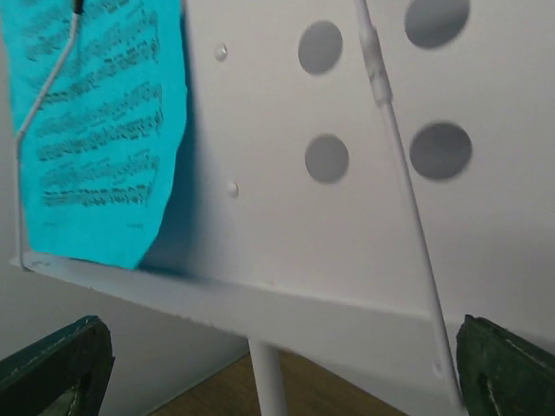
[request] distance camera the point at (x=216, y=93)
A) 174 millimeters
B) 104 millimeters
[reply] A) 174 millimeters
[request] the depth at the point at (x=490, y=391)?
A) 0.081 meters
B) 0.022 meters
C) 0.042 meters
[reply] A) 0.081 meters
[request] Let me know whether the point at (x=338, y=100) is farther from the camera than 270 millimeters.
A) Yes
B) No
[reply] B) No
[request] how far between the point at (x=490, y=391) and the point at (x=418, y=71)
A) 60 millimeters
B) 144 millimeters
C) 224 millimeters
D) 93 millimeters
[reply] D) 93 millimeters
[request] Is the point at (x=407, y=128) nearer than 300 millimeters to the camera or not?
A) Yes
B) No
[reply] A) Yes
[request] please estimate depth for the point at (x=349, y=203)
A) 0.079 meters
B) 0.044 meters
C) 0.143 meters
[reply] C) 0.143 meters
